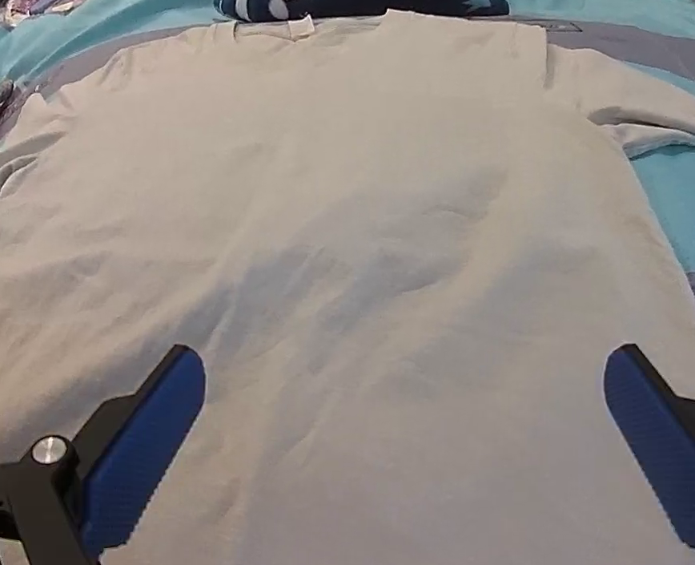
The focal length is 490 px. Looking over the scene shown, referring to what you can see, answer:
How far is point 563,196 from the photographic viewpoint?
246mm

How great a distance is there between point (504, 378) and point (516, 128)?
0.172 metres

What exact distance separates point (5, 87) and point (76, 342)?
1.984ft

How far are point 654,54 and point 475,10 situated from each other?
20.8cm

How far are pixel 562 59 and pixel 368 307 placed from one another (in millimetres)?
285

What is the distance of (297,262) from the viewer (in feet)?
0.771

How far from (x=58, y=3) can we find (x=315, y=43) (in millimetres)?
764

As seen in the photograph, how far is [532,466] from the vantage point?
0.547 ft

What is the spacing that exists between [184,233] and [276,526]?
160 mm

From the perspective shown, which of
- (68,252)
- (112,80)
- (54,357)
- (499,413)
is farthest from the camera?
(112,80)

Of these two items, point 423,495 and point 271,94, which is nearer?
point 423,495

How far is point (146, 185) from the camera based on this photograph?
0.288 m

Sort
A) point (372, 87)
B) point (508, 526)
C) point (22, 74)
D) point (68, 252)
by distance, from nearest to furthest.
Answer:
point (508, 526) < point (68, 252) < point (372, 87) < point (22, 74)

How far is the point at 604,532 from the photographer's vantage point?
0.146 meters

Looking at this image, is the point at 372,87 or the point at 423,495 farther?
the point at 372,87

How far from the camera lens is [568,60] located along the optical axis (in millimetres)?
345

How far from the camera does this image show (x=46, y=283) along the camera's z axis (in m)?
0.244

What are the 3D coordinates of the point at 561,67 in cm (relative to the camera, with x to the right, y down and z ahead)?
(16.9, -16.8, 33.7)

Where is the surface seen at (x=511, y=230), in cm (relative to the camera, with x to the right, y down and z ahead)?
(8.2, -2.5, 23.7)

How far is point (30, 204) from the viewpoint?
0.954 feet

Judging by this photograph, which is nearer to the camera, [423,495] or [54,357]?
[423,495]

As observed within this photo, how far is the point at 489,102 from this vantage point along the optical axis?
30.8 cm

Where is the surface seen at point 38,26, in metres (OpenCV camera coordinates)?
(-0.591, -0.434, 0.686)
